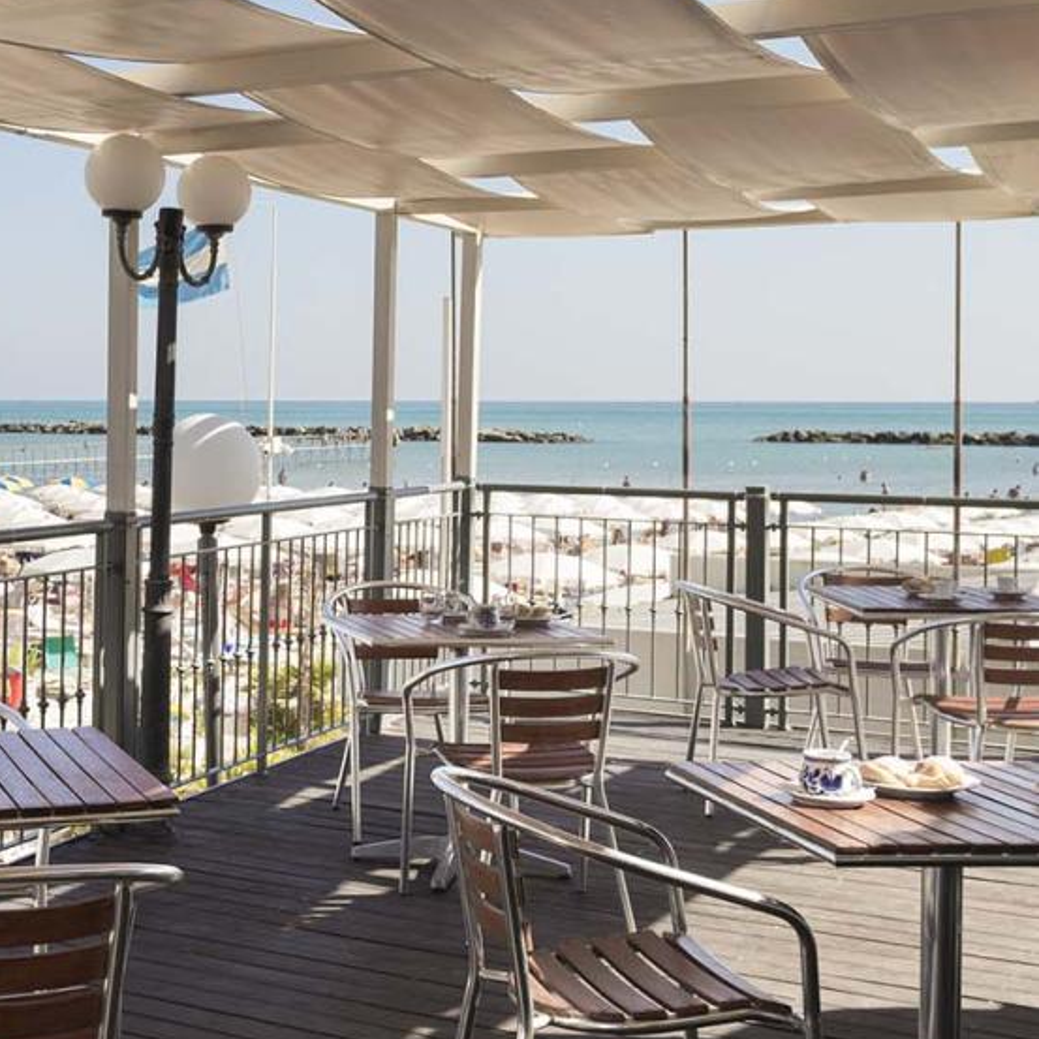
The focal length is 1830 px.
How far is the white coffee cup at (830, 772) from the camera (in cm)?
351.8
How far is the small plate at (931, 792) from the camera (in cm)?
352.0
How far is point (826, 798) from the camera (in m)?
3.479
